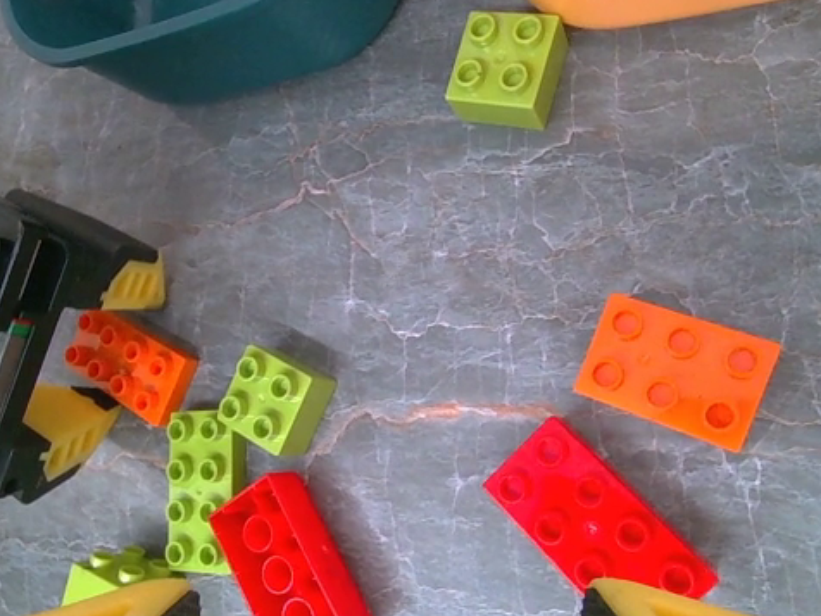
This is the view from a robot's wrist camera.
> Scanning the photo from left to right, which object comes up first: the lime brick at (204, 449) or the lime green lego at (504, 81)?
the lime brick
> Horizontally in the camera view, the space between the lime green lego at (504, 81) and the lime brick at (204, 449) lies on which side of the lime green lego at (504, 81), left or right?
left
